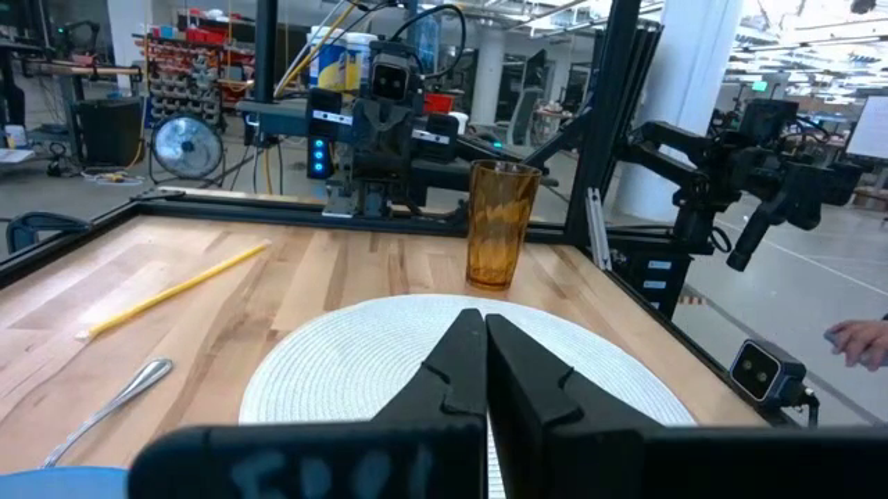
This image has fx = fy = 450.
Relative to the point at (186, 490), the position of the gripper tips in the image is higher.
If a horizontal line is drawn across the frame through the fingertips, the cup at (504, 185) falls above it.
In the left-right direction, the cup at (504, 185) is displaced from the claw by 51 millimetres to the right.
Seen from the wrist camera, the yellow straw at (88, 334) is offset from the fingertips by 293 millimetres to the left.
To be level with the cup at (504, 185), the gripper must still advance 398 millimetres.
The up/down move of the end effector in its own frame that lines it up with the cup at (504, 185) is 43 millimetres down.
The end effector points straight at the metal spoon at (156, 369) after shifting 223 millimetres to the left and 134 millimetres down.
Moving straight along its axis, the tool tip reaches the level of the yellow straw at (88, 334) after 209 millimetres.
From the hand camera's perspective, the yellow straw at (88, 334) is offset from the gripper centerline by 124 millimetres down.
